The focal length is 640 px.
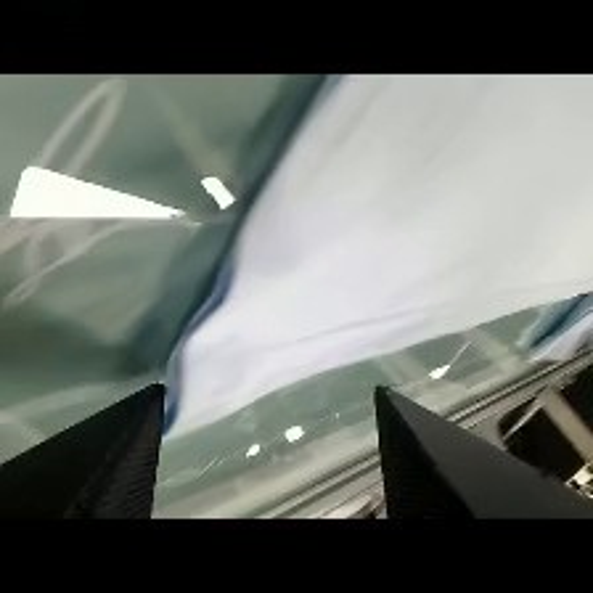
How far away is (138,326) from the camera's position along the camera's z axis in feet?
0.510

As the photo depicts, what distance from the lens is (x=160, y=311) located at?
0.511 ft

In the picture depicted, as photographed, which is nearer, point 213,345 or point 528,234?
point 213,345

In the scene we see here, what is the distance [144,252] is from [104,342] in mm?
27

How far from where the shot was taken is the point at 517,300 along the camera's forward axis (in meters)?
0.334

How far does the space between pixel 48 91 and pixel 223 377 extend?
0.379ft

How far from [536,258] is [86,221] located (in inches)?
9.56

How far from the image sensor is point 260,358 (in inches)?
8.08

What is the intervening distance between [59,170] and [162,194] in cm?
2.4

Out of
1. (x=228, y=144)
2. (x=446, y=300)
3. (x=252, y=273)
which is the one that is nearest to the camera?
(x=228, y=144)

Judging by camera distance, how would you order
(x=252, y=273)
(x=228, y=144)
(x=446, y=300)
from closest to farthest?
(x=228, y=144) < (x=252, y=273) < (x=446, y=300)

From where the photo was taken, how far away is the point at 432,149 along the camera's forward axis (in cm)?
17.9

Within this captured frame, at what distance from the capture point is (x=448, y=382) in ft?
1.197

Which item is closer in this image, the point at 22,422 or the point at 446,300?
the point at 22,422

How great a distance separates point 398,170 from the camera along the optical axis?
6.94 inches

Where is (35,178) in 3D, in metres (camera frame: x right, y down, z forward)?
(-0.041, -0.022, 0.109)

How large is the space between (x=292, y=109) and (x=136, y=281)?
0.167ft

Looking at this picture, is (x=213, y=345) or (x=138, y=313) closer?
(x=138, y=313)

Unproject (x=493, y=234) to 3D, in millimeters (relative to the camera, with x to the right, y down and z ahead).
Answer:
(86, -29, 251)

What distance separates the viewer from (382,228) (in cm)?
19.4

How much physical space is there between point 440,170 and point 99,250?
0.109 metres

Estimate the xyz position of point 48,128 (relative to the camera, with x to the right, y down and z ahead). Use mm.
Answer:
(-37, -29, 104)

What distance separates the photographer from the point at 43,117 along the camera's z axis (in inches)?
4.00
